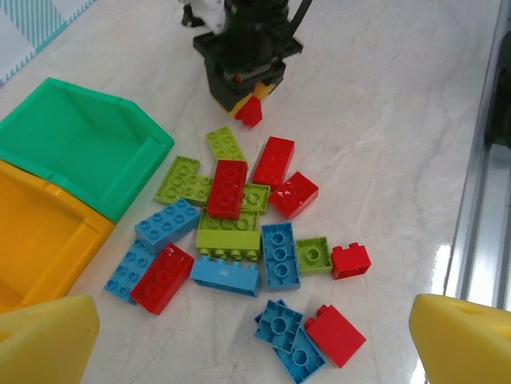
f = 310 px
> If this photo were turned upside down, would the lime green brick at (x=314, y=259) show up to the left or right of the blue brick at (x=169, y=224)?
1) right 2) left
2) left
> If the lime green brick at (x=314, y=259) and the blue lego at (x=213, y=274) swapped places, would the lime green brick at (x=314, y=259) end up farther left in the picture?
1) yes 2) no
1) yes
